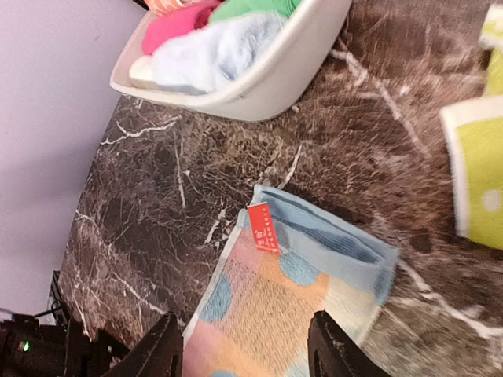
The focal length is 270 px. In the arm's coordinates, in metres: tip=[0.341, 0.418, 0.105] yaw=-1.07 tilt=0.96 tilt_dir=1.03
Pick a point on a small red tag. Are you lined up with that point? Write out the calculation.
Small red tag: pixel (262, 228)
Spot straight below the gripper: (323, 304)
Error right in the picture ≈ -0.038 m
Error up in the picture ≈ 0.055 m
Picture right, in the arm's axes = (cos(yaw), sin(yaw)) = (cos(-1.07), sin(-1.07)) = (0.480, -0.877)
Picture up, in the arm's axes = (-sin(yaw), cos(yaw)) = (0.877, 0.480)
Move = error right × picture right + error up × picture up = -0.038 × (0.480, -0.877) + 0.055 × (0.877, 0.480) = (0.030, 0.060) m
Target = tip + move = (0.341, 0.418) + (0.030, 0.060) = (0.371, 0.478) m
Distance to move = √(0.030² + 0.060²) = 0.067 m
Lined up (within 0.02 m)? 0.067 ≥ 0.02, so no
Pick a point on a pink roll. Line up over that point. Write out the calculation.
Pink roll: pixel (189, 19)
Spot straight below the gripper: (323, 304)
Error right in the picture ≈ -0.109 m
Error up in the picture ≈ 0.314 m
Picture right, in the arm's axes = (cos(yaw), sin(yaw)) = (cos(-1.07), sin(-1.07)) = (0.480, -0.877)
Picture up, in the arm's axes = (-sin(yaw), cos(yaw)) = (0.877, 0.480)
Move = error right × picture right + error up × picture up = -0.109 × (0.480, -0.877) + 0.314 × (0.877, 0.480) = (0.223, 0.246) m
Target = tip + move = (0.341, 0.418) + (0.223, 0.246) = (0.564, 0.664) m
Distance to move = √(0.223² + 0.246²) = 0.332 m
Lined up to begin with (within 0.02 m)? 0.332 ≥ 0.02, so no
